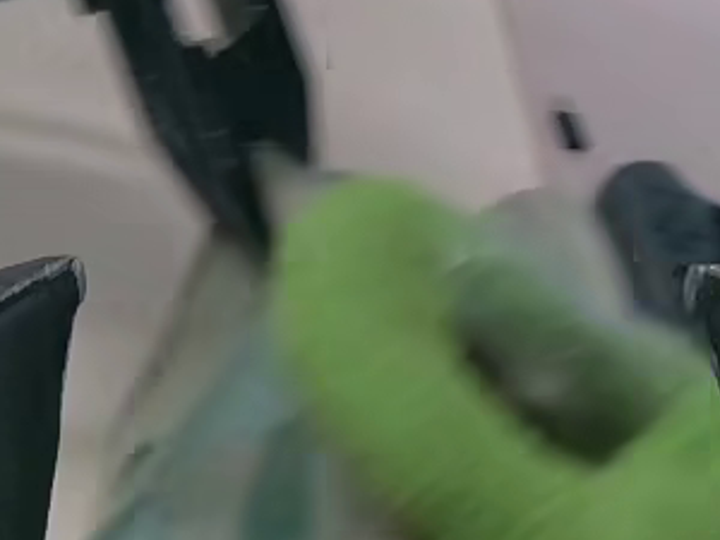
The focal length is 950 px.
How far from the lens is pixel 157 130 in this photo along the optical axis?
18.0 cm

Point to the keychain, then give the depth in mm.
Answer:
[522,447], 110 mm

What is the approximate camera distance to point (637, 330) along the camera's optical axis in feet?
0.380

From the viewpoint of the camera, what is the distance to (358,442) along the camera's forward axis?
0.354ft

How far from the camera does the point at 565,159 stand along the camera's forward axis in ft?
1.533

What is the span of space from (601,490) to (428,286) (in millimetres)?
30

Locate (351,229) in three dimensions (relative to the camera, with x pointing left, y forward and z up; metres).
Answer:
(0.001, 0.114, 0.005)

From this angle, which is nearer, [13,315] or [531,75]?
[13,315]

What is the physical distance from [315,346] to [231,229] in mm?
74

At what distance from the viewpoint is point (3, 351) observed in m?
0.078

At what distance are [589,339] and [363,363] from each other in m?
0.028

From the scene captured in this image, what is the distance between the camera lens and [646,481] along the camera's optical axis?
109mm

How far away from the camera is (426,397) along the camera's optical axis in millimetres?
108

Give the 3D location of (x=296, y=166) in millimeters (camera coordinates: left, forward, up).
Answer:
(12, 181, 20)

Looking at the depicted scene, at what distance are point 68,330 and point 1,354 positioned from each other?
0.070 ft

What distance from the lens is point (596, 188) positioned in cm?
46.5

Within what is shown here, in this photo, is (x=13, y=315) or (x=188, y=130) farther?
(x=188, y=130)

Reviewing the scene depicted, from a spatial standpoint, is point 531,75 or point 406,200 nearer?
point 406,200
